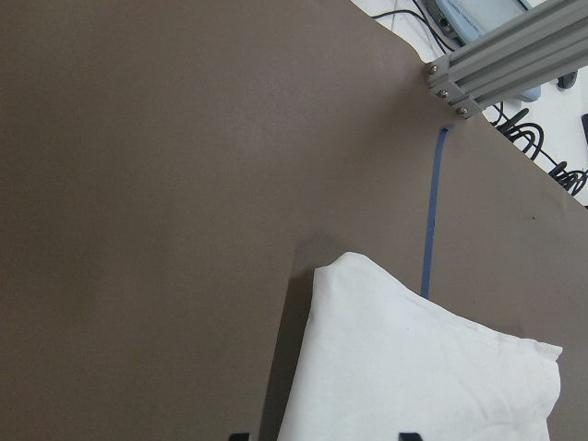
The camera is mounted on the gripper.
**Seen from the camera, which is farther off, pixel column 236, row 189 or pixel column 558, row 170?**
Pixel column 558, row 170.

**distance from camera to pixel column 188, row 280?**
24.5 cm.

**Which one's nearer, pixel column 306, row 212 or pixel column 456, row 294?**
Pixel column 306, row 212.

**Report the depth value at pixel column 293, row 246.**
29.4 cm.

